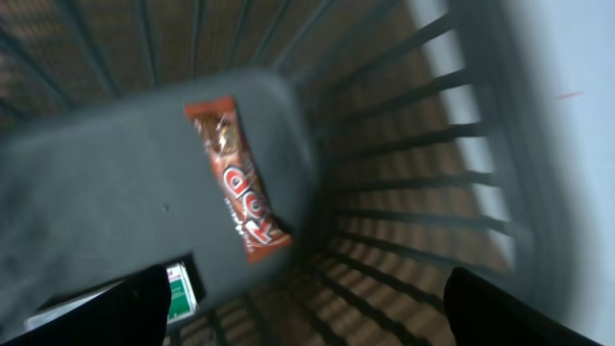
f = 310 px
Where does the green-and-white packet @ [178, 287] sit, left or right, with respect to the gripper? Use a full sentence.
With the gripper as reference, the green-and-white packet @ [178, 287] sits to the left.

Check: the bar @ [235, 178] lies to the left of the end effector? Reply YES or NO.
YES

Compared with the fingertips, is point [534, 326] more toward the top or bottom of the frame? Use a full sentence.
Point [534, 326] is nearer the bottom of the frame than the fingertips.

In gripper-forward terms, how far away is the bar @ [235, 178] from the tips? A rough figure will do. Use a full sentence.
Projected onto the approach axis, the distance from the fingertips to the bar @ [235, 178] comes to 23 cm.

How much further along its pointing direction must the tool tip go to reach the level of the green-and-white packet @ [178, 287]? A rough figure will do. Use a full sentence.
To be level with the green-and-white packet @ [178, 287], the gripper must still advance 15 cm.

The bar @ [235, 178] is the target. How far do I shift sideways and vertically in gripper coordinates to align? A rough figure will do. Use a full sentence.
The gripper should go 8 cm to the left and 8 cm down.

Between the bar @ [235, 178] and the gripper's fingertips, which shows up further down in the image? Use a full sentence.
The gripper's fingertips are further down in the image.

